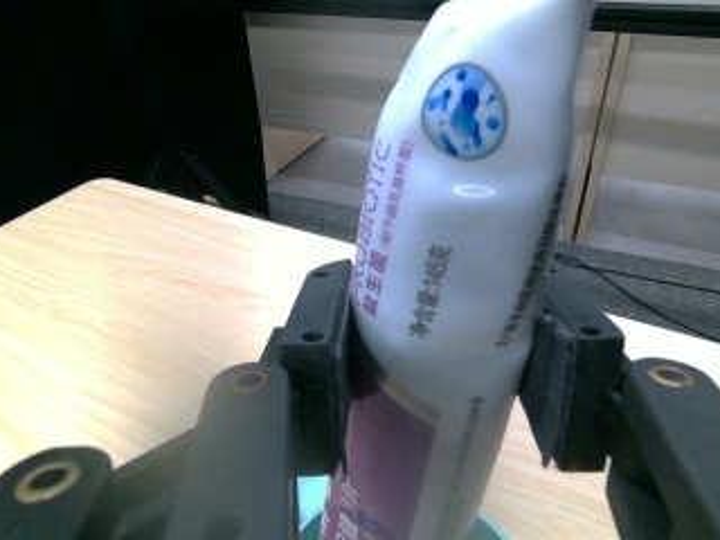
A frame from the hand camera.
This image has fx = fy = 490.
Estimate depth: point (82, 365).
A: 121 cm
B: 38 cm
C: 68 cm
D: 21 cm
B
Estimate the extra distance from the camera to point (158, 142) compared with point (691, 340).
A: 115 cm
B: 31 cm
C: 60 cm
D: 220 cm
A
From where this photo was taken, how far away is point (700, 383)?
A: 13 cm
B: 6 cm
B
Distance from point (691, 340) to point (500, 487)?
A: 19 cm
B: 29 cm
A
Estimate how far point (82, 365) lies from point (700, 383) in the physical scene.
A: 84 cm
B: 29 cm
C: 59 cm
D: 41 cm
D
